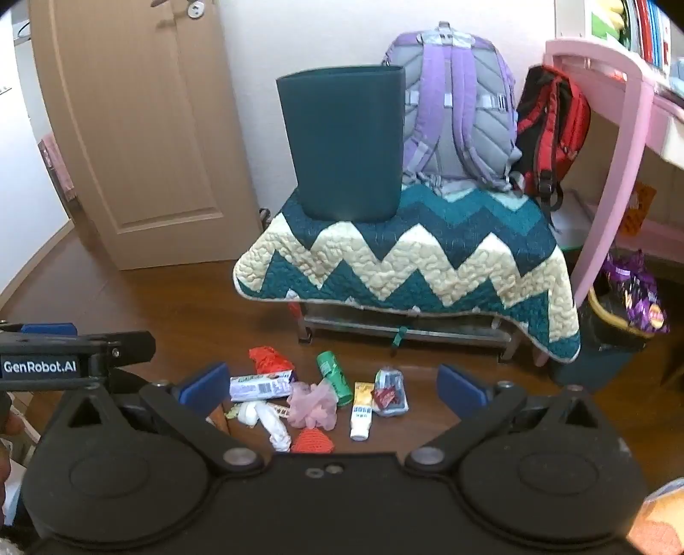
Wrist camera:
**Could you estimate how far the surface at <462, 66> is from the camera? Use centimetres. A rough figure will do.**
The camera is 59 centimetres from the surface at <462, 66>.

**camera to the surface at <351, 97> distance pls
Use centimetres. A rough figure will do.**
I'd estimate 43 centimetres.

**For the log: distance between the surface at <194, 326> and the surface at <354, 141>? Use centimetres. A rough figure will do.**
They're about 80 centimetres apart.

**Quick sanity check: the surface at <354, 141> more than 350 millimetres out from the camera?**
yes

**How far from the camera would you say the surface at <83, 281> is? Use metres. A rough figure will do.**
1.26 metres.

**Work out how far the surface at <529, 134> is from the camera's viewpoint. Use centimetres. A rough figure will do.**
The camera is 62 centimetres from the surface at <529, 134>.

